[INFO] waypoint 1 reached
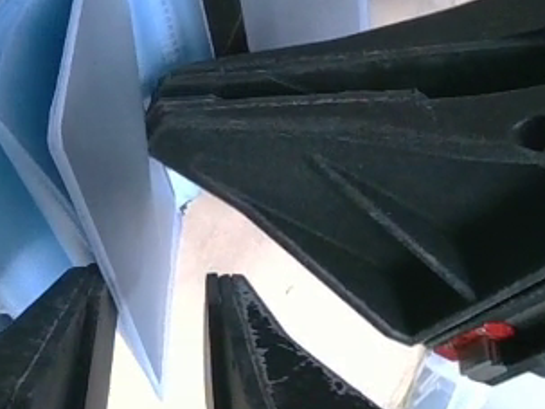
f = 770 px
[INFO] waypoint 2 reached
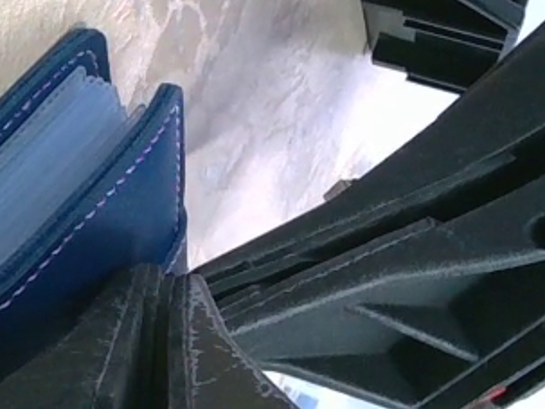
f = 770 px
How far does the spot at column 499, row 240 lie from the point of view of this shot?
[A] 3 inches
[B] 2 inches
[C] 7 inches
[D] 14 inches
[C] 7 inches
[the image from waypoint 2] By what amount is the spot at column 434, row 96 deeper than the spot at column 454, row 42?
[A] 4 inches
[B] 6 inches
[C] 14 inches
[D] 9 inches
[C] 14 inches
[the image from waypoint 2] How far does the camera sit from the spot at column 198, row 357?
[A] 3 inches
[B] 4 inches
[B] 4 inches
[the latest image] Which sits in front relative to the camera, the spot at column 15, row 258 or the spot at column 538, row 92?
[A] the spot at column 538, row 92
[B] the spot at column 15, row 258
[B] the spot at column 15, row 258
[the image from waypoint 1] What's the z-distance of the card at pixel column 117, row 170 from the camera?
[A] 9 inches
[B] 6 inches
[B] 6 inches
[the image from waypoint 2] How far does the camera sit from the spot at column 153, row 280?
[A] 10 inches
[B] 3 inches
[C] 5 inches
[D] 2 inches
[C] 5 inches
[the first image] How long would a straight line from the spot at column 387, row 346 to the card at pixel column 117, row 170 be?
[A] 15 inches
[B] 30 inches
[A] 15 inches
